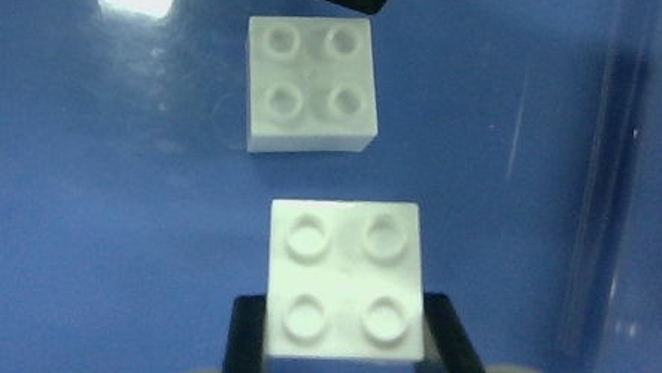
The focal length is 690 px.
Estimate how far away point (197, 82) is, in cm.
19.2
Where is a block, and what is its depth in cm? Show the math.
Location: (343, 290)
Edges: (344, 358), (347, 201)
Span in pixels = sqrt((347 - 344)**2 + (358 - 201)**2) = 157 px
True span ~ 3.1 cm
Distance from the camera = focal length * true span / span in pixels = 690 * 3.1 / 157 = 13.6 cm
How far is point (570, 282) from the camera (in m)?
0.185
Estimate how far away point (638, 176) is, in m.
0.192
